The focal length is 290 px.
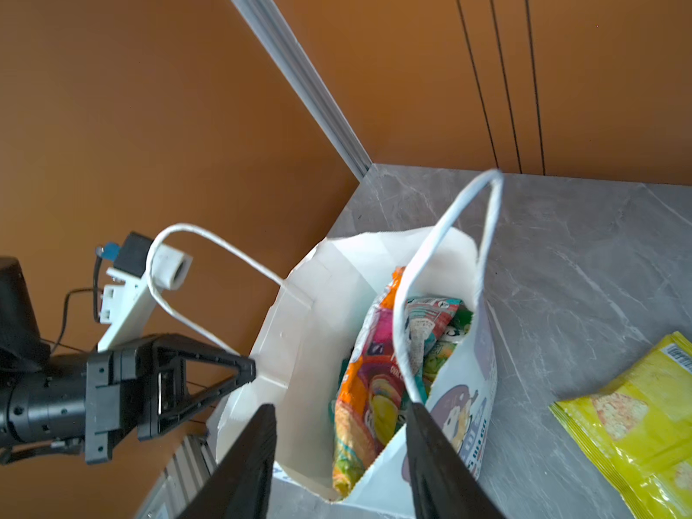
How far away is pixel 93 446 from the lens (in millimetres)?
187

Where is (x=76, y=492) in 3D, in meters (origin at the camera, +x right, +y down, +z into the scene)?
(-0.500, 0.404, 0.539)

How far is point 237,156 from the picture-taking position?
57.0 cm

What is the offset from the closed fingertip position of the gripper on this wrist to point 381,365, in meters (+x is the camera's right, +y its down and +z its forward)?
(0.029, 0.026, 0.124)

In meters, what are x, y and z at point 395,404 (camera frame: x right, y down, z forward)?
(0.037, 0.103, 0.225)

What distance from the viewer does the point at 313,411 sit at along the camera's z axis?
0.314 metres

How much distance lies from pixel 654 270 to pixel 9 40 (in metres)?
0.839

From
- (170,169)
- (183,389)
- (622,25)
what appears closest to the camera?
(183,389)

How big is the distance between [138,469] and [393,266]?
27.23 inches

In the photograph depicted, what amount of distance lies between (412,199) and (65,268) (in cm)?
62.5

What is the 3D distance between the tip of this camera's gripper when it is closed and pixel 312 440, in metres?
0.239

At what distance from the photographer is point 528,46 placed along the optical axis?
349 millimetres

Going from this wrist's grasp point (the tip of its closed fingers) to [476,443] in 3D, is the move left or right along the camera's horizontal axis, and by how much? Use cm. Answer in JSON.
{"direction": "right", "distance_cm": 12.2}

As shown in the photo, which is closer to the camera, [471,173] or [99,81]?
[99,81]

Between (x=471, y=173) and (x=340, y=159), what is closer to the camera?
(x=471, y=173)

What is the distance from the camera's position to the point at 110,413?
0.193 m

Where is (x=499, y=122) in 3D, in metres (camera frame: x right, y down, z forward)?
(0.239, -0.202, 0.456)

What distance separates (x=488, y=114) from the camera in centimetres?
45.6

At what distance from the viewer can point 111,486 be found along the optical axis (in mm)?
578

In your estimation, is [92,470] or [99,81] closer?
[99,81]

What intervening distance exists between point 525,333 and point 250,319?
54.7cm

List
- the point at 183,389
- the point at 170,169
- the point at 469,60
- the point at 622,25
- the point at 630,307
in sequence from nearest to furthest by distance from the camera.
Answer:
the point at 183,389 → the point at 622,25 → the point at 630,307 → the point at 469,60 → the point at 170,169

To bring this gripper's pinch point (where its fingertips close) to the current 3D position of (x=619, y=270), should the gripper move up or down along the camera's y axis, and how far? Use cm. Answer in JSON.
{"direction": "up", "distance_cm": 3.6}

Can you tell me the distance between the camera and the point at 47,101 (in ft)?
1.270

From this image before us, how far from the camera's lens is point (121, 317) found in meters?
0.223

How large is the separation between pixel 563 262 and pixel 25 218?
30.01 inches

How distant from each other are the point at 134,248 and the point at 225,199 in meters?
0.367
